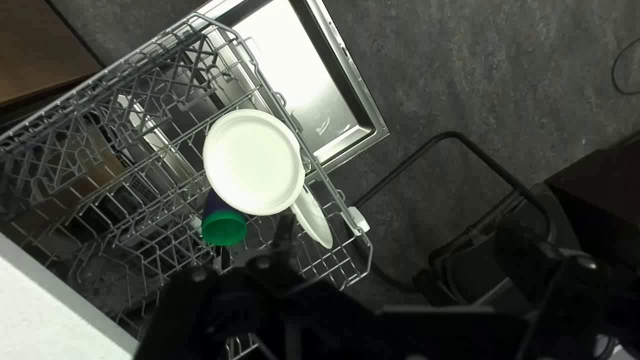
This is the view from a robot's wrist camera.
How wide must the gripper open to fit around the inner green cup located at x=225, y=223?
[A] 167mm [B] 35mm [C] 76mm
C
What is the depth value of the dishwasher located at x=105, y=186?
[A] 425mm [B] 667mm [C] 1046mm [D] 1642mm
B
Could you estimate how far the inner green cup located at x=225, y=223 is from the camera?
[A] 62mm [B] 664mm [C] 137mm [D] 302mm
B
